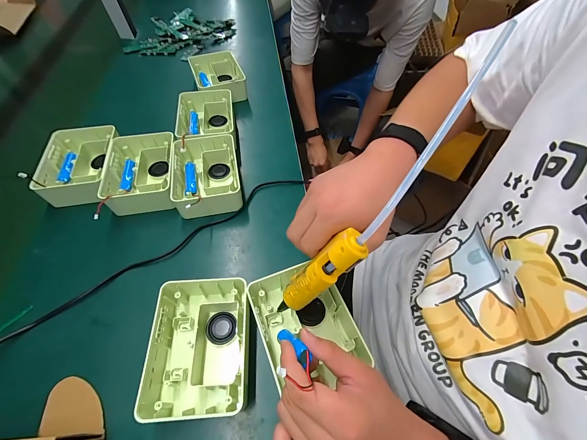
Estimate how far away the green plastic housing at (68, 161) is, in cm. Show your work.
Edge pixels: (29, 188), (114, 126)
Physical size ≈ 18.1 cm
Size in pixels = sqrt((114 - 29)^2 + (188 - 126)^2) = 105 px
Focal length ≈ 270 px
Distance from the camera = focal length * physical size / size in pixels = 270 * 18.1 / 105 = 46.5 cm
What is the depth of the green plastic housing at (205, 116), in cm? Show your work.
Edge pixels: (176, 117), (234, 117)
Physical size ≈ 11.6 cm
Size in pixels = 234 - 176 = 58 px
Distance from the camera = focal length * physical size / size in pixels = 270 * 11.6 / 58 = 54.0 cm
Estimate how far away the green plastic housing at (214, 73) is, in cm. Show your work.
Edge pixels: (193, 76), (245, 76)
Physical size ≈ 12.0 cm
Size in pixels = 245 - 193 = 52 px
Distance from the camera = focal length * physical size / size in pixels = 270 * 12.0 / 52 = 62.3 cm
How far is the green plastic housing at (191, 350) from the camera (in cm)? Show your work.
Edge pixels: (191, 280), (191, 419)
Physical size ≈ 16.5 cm
Size in pixels = 419 - 280 = 139 px
Distance from the camera = focal length * physical size / size in pixels = 270 * 16.5 / 139 = 32.1 cm
